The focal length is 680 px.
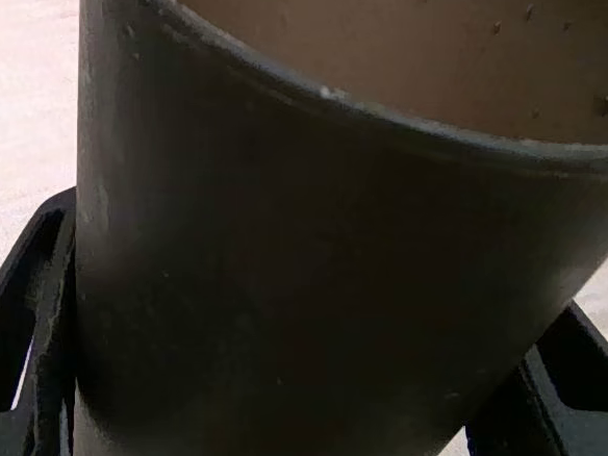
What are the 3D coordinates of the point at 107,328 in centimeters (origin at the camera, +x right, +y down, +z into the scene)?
(-2.4, 1.2, 8.1)

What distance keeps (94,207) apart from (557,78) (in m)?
0.067

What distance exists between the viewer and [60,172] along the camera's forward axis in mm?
220

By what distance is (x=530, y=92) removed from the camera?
4.16 inches

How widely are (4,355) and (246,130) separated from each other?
2.19 inches

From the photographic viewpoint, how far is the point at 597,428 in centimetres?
8.3

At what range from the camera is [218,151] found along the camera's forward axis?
57 mm

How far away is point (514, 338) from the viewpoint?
0.075 meters

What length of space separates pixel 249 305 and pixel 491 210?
2.4 cm

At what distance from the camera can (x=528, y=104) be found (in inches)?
4.16

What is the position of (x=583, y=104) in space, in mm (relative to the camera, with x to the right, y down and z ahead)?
(37, -17, 98)

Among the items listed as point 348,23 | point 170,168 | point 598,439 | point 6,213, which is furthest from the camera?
point 6,213

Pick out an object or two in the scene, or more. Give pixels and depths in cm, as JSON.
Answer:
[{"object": "cup", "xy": [320, 268], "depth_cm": 6.0}]

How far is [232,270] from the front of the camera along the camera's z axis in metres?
0.064

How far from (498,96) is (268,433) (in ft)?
0.208

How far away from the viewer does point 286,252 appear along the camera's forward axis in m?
0.060

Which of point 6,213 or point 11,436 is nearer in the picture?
point 11,436

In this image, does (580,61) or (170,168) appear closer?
(170,168)
